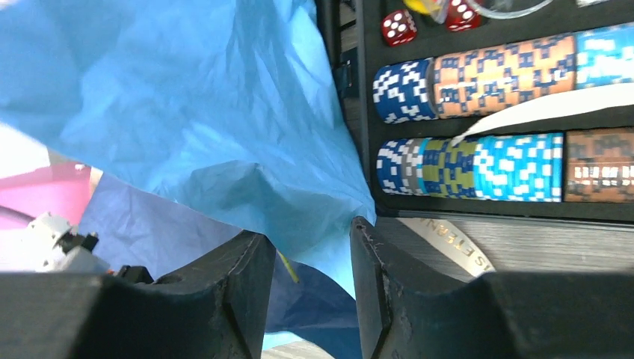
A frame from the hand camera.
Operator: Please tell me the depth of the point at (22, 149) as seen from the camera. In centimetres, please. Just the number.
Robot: 67.6
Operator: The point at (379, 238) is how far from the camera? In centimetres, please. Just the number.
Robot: 10.5
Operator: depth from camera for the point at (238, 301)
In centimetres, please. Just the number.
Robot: 7.6
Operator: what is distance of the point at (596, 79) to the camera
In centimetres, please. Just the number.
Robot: 15.6
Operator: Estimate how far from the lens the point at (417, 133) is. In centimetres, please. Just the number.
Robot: 22.0
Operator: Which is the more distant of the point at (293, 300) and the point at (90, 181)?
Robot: point at (90, 181)
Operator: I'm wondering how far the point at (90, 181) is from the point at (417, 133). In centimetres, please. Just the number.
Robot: 53.7
